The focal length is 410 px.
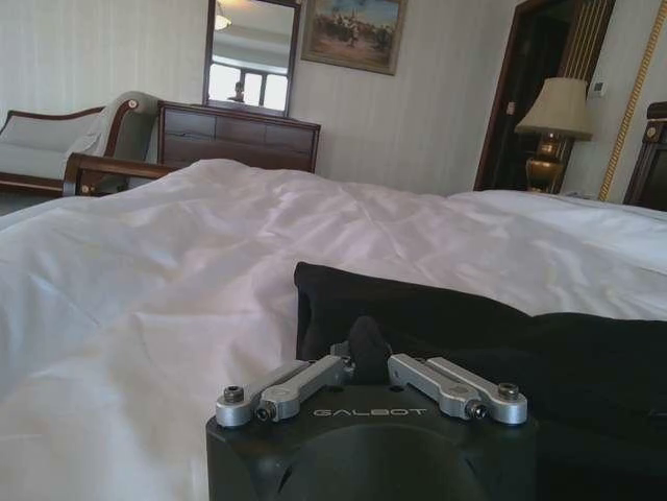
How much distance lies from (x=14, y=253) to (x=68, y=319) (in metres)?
0.07

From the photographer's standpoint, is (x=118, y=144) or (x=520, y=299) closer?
(x=520, y=299)

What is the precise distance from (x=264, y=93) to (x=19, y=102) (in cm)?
186.9

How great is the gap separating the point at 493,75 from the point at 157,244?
12.693 ft

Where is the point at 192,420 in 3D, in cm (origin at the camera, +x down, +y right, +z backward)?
(9.1, -8.0, -22.8)

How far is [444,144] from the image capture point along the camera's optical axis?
3.72 m

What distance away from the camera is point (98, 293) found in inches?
12.92

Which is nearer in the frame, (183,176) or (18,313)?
(18,313)

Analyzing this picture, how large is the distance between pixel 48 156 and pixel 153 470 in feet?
10.52

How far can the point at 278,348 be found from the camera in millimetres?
310

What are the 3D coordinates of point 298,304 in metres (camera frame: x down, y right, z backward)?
(0.042, -0.032, -0.364)

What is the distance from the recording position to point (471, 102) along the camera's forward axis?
143.77 inches

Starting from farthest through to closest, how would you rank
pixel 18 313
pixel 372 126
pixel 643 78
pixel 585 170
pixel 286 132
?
pixel 372 126, pixel 286 132, pixel 585 170, pixel 643 78, pixel 18 313

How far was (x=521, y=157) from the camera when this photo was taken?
3621 millimetres

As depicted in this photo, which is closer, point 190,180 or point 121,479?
point 121,479

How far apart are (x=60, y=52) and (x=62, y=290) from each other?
3.71 metres

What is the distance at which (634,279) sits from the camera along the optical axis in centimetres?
72.4

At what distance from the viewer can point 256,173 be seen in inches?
56.01

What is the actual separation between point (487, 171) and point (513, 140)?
33.6 centimetres

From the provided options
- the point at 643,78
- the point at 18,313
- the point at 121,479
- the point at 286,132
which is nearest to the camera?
the point at 121,479

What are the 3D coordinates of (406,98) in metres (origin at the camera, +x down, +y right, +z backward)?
(-1.368, 0.622, -3.565)

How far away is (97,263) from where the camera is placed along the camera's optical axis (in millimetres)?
357

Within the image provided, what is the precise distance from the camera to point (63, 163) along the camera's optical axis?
8.819 feet
